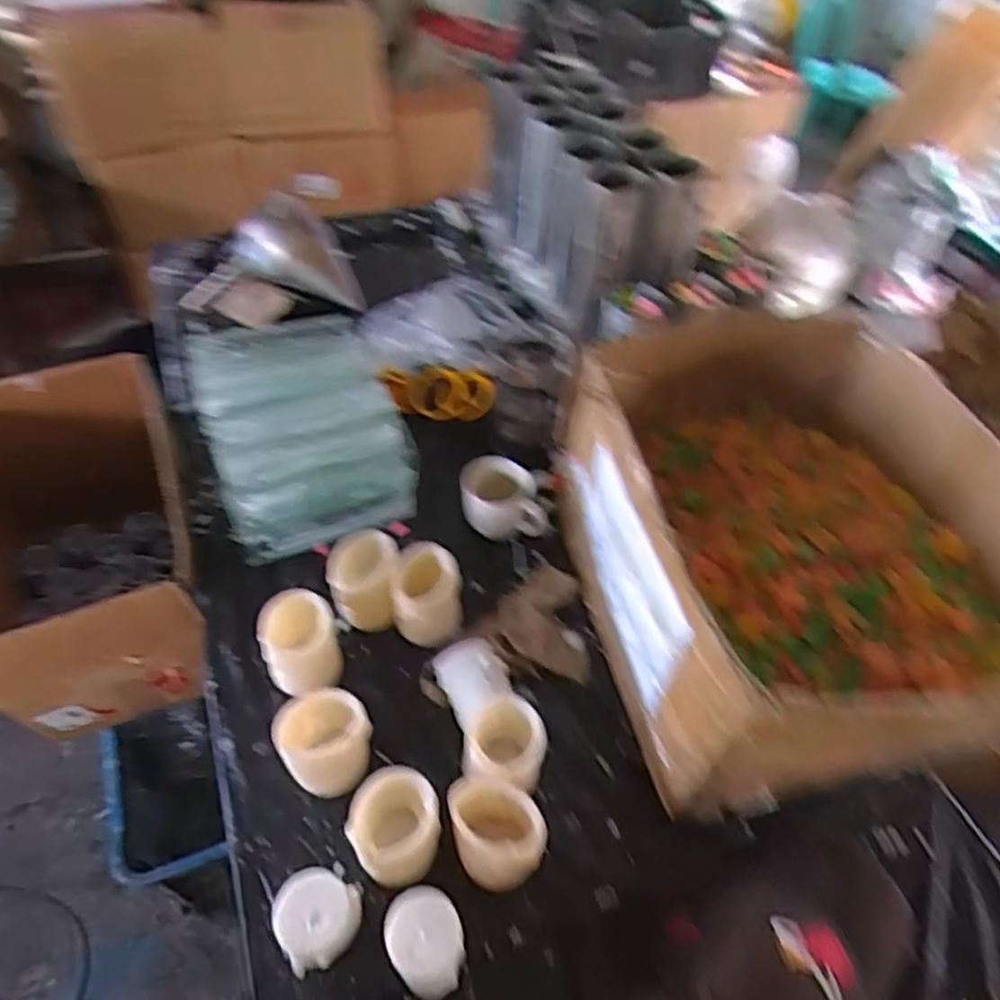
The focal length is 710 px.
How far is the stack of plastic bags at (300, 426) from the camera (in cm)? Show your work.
Opposite edges: (232, 327), (294, 555)
Real span ≈ 29.1 cm
Span in the image = √((294 − 232)² + (555 − 327)²) = 236 px
Distance = focal length × real span / span in the image = 710 × 29.1 / 236 = 87.5 cm
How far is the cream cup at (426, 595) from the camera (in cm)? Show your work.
Opposite edges: (425, 541), (427, 648)
Real span ≈ 11.4 cm
Span in the image = √((427 − 425)² + (648 − 541)²) = 107 px
Distance = focal length × real span / span in the image = 710 × 11.4 / 107 = 75.6 cm
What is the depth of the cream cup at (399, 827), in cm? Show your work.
Opposite edges: (392, 765), (392, 888)
Real span ≈ 10.5 cm
Span in the image = 888 − 765 = 123 px
Distance = focal length × real span / span in the image = 710 × 10.5 / 123 = 60.6 cm
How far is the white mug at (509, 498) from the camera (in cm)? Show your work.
Opposite edges: (462, 510), (546, 510)
Real span ≈ 9.9 cm
Span in the image = 546 − 462 = 84 px
Distance = focal length × real span / span in the image = 710 × 9.9 / 84 = 83.7 cm
